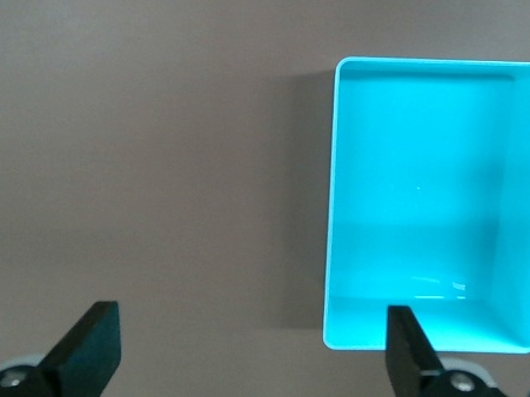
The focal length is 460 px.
Tell me if the tool tip is pointed at the cyan bin near x=355, y=204 with no more than 2 in of miss.
No
What advance is still needed to bring the fingertips level with the cyan bin near x=355, y=204? Reply in plain English.
I'd say 16.3 in.
